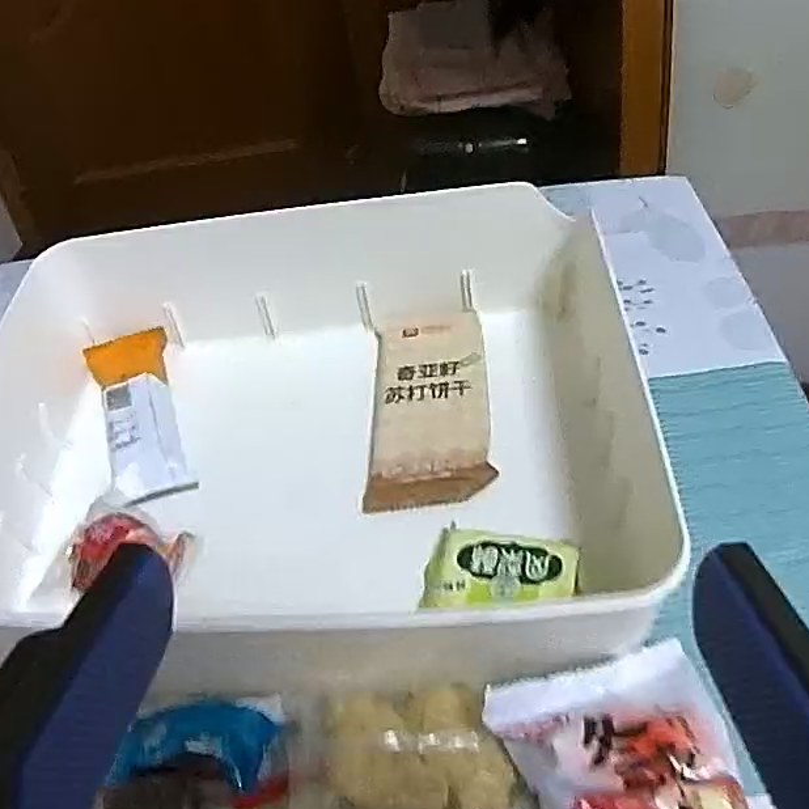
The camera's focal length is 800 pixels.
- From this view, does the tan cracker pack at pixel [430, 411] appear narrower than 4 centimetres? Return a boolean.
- False
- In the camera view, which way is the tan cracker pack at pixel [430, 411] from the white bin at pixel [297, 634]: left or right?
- Right
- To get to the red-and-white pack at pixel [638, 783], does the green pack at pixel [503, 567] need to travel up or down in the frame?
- Down
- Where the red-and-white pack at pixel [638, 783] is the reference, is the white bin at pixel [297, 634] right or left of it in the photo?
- Left
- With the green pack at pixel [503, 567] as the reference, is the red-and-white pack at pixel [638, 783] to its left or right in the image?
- Right
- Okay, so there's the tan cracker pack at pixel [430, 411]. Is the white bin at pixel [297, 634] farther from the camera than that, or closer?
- Closer
